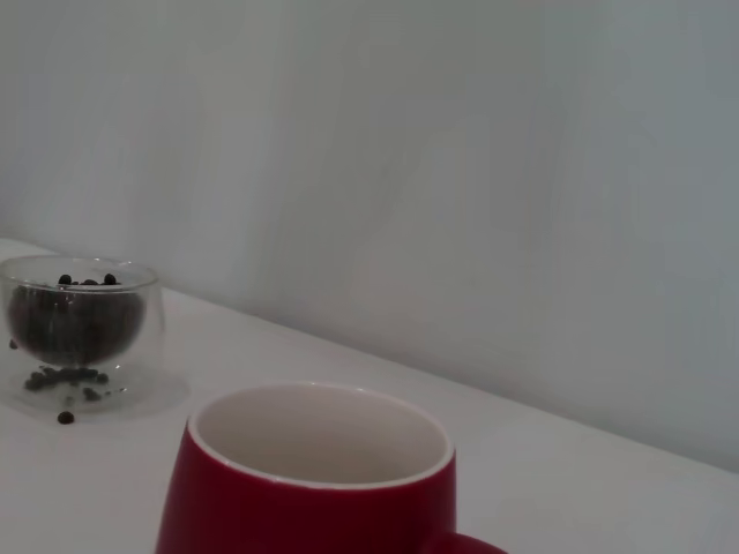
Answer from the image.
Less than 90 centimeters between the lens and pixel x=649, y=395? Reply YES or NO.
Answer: YES
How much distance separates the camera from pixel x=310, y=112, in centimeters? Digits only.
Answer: 59.2
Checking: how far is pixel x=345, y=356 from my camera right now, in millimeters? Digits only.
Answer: 561
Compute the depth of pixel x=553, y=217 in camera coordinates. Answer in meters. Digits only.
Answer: 0.494
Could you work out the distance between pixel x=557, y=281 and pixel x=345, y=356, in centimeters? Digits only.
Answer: 17.6
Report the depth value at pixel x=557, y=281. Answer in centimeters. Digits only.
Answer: 49.9
